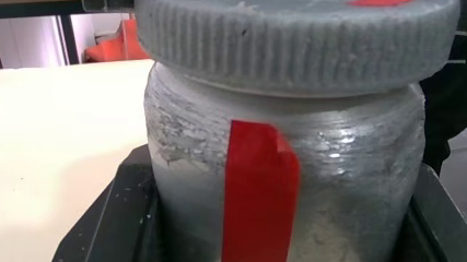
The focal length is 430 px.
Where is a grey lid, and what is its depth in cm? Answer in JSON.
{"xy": [268, 24], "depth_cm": 5.2}
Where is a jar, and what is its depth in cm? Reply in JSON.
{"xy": [334, 60], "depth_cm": 5.3}
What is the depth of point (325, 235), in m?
0.063
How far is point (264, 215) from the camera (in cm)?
6.1
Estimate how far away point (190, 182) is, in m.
0.064
